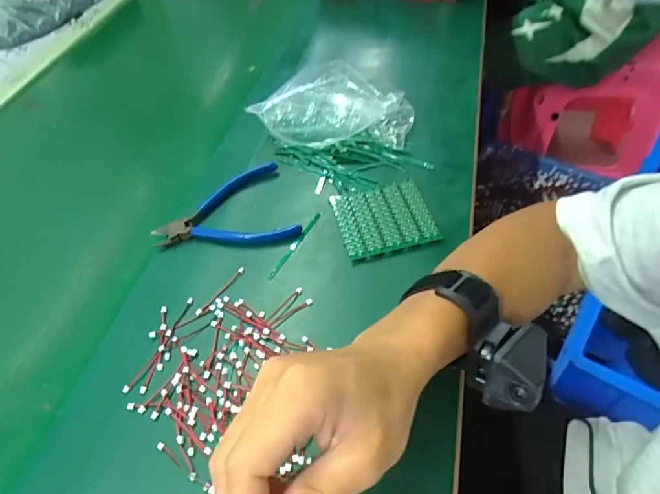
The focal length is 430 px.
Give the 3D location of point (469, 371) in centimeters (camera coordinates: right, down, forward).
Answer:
(9.3, 8.3, 28.7)

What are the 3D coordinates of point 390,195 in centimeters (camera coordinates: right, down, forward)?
(6.2, -5.3, 44.0)

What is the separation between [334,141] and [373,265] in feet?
0.553

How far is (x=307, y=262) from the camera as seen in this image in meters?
0.396

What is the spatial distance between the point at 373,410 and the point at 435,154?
358 millimetres

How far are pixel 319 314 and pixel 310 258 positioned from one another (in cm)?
5.5

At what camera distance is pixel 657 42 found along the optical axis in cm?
105.2

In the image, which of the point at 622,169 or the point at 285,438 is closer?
the point at 285,438

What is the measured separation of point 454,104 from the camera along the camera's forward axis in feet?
1.787

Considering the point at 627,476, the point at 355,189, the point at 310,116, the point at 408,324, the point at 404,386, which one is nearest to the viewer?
the point at 404,386

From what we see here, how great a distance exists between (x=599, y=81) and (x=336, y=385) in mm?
1221

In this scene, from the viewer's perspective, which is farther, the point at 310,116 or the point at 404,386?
the point at 310,116

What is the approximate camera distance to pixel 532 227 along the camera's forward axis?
352 millimetres

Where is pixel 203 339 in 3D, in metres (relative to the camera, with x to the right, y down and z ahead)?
(-0.107, 0.078, 0.363)

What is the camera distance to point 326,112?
51.1 centimetres

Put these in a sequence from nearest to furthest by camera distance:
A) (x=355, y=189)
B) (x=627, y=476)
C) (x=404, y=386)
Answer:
(x=404, y=386)
(x=627, y=476)
(x=355, y=189)

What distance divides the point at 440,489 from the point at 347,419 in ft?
0.610

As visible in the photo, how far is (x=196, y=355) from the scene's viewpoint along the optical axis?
35.4cm

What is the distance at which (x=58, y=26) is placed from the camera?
0.861m

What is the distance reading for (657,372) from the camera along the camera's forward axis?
65.2cm

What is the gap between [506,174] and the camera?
101.9cm

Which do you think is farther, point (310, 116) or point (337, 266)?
point (310, 116)

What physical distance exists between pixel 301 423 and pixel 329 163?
34.5 centimetres
